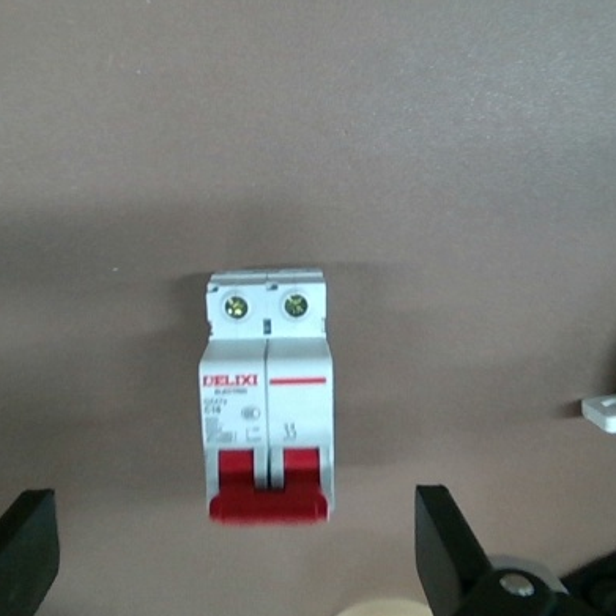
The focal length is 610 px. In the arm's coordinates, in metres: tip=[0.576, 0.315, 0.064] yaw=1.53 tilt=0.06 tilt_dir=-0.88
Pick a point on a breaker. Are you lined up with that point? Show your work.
Breaker: pixel (267, 359)
Spot straight below the gripper: (236, 498)
Offset right in the picture ≈ 0.009 m
Offset up in the picture ≈ 0.036 m
Picture right, in the arm's axes = (cos(yaw), sin(yaw)) = (cos(1.53), sin(1.53)) = (0.041, 0.999)
Picture up, in the arm's axes = (-sin(yaw), cos(yaw)) = (-0.999, 0.041)
Move = offset right * picture right + offset up * picture up = 0.009 * (0.041, 0.999) + 0.036 * (-0.999, 0.041) = (-0.036, 0.010) m
Goal = tip + move = (0.576, 0.315) + (-0.036, 0.010) = (0.540, 0.325) m
Length of the move = sqrt((-0.036)^2 + 0.010^2) = 0.037 m
Lined up (within 0.02 m)? 0.037 >= 0.02, so no
